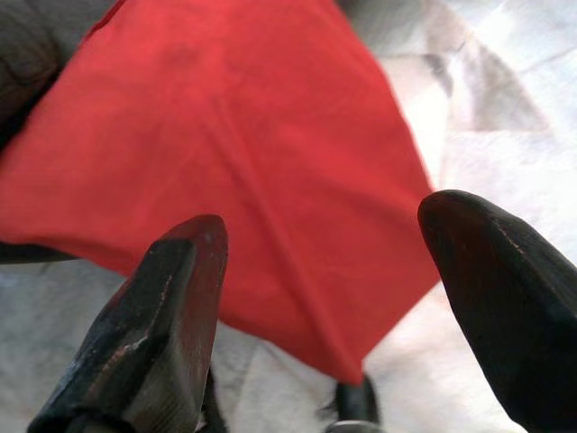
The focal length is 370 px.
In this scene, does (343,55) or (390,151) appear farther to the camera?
(390,151)

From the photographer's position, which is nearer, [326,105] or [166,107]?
[166,107]

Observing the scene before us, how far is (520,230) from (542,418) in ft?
0.107

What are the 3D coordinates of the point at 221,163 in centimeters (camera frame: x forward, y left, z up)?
(32.0, 5.9, 4.2)

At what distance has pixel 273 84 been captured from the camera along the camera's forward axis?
317 millimetres

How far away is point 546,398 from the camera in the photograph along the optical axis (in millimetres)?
61

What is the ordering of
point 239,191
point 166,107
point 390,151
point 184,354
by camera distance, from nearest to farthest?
point 184,354
point 166,107
point 239,191
point 390,151

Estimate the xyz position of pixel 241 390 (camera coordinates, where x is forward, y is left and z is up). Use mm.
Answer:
(652, 86, -321)

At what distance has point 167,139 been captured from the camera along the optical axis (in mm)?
303

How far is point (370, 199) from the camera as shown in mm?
402

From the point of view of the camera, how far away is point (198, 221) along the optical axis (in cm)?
8.3

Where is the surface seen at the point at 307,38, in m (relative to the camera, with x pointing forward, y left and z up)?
(0.323, -0.017, 0.154)

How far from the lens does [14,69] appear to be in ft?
0.910

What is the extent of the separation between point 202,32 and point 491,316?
29.9 cm

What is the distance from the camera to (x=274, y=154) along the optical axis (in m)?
0.336

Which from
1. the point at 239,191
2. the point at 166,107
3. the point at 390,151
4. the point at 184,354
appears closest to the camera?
the point at 184,354

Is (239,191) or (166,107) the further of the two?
(239,191)

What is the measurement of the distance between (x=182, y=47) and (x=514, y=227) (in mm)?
293

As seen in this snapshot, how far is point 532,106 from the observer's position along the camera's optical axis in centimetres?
65.3

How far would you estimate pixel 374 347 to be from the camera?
0.608 meters

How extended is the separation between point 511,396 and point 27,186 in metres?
0.345

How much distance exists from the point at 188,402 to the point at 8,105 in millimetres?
313

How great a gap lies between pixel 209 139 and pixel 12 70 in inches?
6.03
